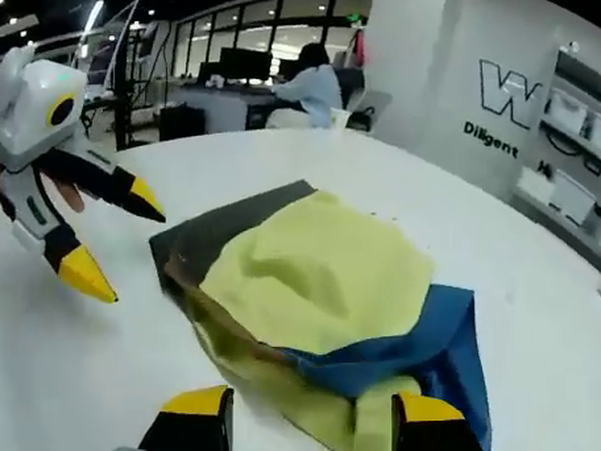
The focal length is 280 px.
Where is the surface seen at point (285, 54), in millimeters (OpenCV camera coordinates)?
(-243, -2617, 3673)

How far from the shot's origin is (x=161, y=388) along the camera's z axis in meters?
0.137

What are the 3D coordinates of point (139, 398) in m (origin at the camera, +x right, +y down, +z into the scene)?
(-0.102, 0.102, 0.126)

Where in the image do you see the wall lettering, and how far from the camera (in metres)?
(509, 95), 1.687 metres

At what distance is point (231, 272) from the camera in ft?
0.774

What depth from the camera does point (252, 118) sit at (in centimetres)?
207.0

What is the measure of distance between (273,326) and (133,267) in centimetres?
14.7

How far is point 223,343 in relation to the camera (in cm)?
17.0

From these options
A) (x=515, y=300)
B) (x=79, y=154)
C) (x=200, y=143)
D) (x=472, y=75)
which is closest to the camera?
(x=79, y=154)

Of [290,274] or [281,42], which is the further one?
[281,42]

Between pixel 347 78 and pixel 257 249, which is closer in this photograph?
pixel 257 249

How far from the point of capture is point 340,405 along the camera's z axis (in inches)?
5.71

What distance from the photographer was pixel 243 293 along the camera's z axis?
21.4 centimetres

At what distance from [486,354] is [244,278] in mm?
239

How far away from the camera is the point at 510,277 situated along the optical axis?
33.1cm

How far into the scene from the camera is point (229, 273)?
0.234 metres

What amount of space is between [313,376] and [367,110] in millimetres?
2245

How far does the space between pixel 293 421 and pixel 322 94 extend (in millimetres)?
2119
